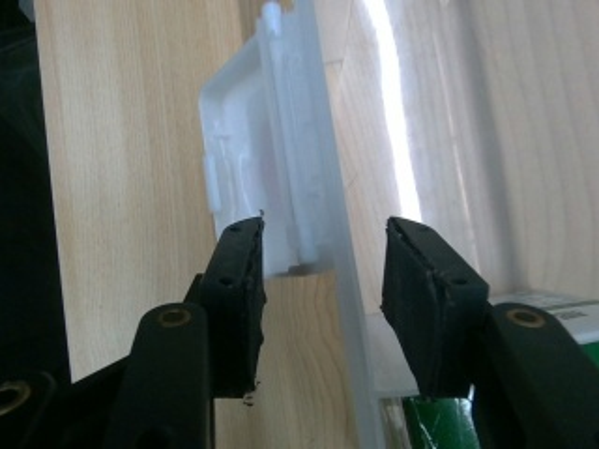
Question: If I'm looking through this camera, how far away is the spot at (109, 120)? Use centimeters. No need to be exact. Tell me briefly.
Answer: Roughly 20 centimetres from the viewpoint.

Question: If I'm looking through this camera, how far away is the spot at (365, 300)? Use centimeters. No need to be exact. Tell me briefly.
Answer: Roughly 18 centimetres from the viewpoint.

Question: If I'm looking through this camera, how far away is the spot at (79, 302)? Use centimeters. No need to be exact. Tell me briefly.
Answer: Roughly 19 centimetres from the viewpoint.

